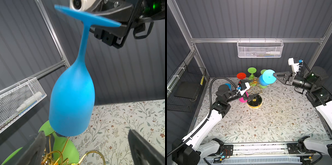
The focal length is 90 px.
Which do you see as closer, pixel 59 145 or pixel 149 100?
pixel 59 145

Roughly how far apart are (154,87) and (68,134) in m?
0.725

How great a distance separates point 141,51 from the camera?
22.65 inches

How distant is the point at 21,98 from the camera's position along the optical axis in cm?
43.7

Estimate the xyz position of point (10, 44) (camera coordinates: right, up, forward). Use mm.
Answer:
(-391, 196, 524)

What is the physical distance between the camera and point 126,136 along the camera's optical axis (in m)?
0.486

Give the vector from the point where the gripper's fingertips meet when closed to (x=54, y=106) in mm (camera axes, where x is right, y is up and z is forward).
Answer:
(-45, 17, 47)

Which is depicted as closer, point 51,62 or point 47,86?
point 47,86

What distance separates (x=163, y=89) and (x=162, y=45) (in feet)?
0.927

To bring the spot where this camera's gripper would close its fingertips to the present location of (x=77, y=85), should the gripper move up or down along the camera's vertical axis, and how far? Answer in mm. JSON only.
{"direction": "up", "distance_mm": 47}

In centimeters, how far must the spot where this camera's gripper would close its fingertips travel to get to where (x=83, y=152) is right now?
53.2

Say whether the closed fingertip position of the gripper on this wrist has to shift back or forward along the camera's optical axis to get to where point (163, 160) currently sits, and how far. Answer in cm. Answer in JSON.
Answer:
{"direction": "back", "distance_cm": 3.7}

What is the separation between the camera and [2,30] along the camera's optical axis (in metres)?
0.505

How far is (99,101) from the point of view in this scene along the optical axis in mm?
901

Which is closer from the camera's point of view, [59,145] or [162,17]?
[162,17]

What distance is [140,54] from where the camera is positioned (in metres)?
0.584

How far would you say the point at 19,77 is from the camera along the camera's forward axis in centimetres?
53.5

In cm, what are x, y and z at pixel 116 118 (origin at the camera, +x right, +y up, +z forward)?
(23.5, -23.1, 61.6)

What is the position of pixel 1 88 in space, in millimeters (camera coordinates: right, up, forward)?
(-385, -27, 463)

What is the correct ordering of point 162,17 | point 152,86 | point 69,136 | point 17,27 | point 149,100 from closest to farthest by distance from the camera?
1. point 69,136
2. point 162,17
3. point 17,27
4. point 152,86
5. point 149,100

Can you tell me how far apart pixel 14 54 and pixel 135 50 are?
727 mm

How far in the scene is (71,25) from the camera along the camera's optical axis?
699 mm

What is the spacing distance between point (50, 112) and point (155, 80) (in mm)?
720

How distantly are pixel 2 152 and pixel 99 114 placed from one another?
575mm

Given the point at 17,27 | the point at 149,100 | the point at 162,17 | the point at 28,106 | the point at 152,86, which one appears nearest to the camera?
the point at 162,17

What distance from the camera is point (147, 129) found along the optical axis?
1.527 feet

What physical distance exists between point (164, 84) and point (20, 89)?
0.842 meters
